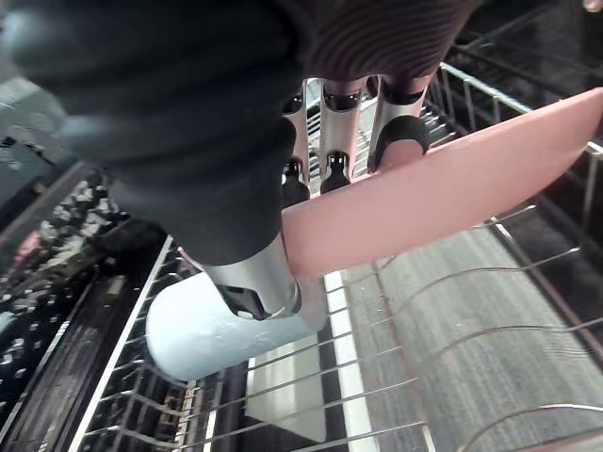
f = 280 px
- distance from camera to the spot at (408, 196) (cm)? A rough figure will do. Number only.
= 11
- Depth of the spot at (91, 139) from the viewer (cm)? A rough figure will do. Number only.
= 5
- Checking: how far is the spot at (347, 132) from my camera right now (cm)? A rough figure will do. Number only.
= 15
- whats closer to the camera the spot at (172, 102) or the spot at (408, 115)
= spot at (172, 102)
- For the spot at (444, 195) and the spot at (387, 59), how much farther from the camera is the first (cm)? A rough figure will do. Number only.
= 4
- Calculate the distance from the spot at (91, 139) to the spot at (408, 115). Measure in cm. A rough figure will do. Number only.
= 10
